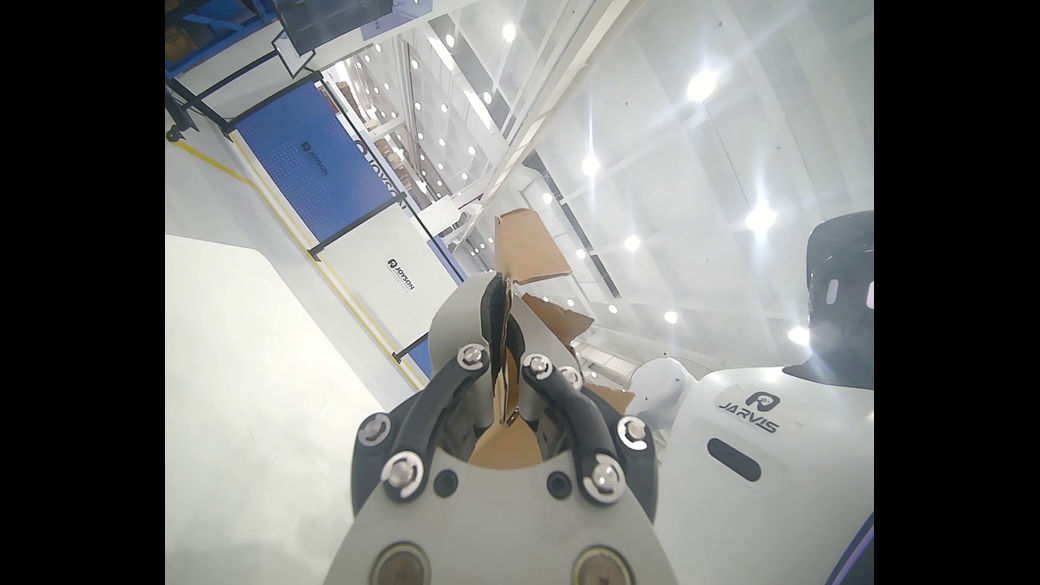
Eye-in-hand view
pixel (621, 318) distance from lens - 5.98m
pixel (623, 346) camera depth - 6.04m
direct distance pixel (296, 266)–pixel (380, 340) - 1.07m
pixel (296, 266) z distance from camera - 2.29m
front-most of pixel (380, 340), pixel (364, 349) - pixel (364, 349)
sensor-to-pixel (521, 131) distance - 4.19m
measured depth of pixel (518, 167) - 5.48m
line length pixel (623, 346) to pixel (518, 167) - 4.60m
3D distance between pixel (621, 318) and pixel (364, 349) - 5.31m
